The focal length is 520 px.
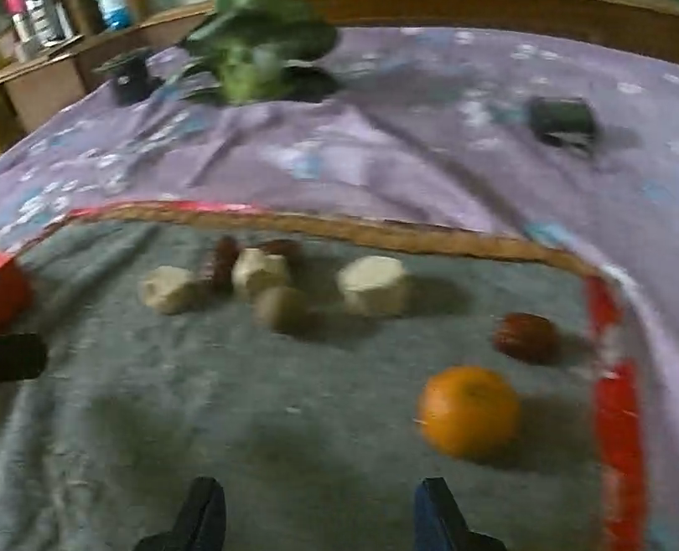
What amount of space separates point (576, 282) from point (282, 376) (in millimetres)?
140

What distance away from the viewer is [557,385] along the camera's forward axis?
0.19 metres

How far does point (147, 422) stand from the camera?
207 millimetres

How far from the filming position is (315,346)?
0.748 feet

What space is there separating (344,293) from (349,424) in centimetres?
7.5

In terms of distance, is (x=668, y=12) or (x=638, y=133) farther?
(x=668, y=12)

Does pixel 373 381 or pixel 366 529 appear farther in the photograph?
pixel 373 381

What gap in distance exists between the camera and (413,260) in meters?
0.26

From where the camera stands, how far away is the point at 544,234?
0.27 meters

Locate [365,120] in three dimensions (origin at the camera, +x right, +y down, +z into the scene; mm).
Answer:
(20, -119, 384)

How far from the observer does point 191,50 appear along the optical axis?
469 millimetres

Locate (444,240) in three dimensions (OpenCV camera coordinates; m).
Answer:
(0.053, -0.018, 0.260)

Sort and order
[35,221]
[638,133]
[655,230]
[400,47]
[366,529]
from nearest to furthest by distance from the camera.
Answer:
[366,529], [655,230], [638,133], [35,221], [400,47]

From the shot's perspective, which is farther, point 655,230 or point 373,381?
point 655,230

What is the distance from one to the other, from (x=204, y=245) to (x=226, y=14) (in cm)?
25.1

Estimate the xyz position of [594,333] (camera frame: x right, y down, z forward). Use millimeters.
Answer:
(109, 21, 201)

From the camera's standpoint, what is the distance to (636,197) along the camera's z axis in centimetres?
29.3

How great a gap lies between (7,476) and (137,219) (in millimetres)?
191

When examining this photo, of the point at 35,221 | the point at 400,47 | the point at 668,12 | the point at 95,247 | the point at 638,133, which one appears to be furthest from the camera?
the point at 668,12

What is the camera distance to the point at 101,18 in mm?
1460

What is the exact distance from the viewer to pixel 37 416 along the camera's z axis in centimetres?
21.6

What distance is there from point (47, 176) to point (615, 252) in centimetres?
51.1

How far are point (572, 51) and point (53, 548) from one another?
0.64 meters
